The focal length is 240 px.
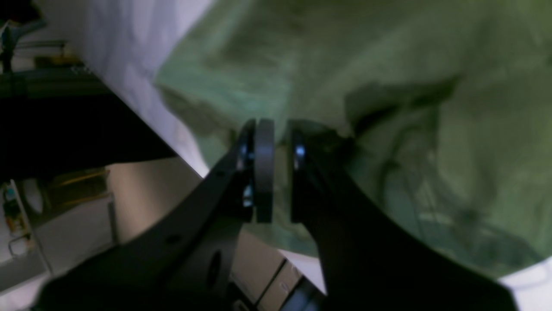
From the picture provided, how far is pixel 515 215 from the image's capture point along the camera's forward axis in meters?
0.10

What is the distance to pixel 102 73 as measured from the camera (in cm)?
38.7

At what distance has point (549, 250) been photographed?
10.2 centimetres

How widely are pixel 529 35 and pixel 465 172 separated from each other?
0.202 feet

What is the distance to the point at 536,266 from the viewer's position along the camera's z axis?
0.11 m

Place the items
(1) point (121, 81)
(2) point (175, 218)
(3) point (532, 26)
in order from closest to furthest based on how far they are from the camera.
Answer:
(2) point (175, 218)
(3) point (532, 26)
(1) point (121, 81)

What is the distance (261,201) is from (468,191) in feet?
0.32

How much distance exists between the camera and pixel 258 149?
9.3 centimetres

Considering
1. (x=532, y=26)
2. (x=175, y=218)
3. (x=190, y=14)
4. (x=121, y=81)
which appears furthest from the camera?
(x=121, y=81)

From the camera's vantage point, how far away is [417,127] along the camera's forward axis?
0.387ft

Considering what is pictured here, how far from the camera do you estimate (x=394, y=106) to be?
12.1cm

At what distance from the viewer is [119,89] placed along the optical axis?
36.0 centimetres

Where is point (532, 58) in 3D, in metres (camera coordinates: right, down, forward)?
(0.104, -0.040, 0.094)

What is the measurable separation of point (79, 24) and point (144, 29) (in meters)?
0.23

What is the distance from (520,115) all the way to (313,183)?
0.331 feet

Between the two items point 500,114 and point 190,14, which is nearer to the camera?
point 500,114

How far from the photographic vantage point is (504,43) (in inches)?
3.81

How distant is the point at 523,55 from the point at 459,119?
3.2 centimetres

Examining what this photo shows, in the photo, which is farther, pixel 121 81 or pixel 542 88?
pixel 121 81

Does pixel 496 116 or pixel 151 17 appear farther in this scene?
pixel 151 17

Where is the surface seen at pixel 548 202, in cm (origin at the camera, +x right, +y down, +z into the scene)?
(11.4, 2.0, 9.7)

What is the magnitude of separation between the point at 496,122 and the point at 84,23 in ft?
1.75

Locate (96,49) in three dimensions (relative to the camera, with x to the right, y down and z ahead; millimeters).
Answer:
(-289, -171, 376)
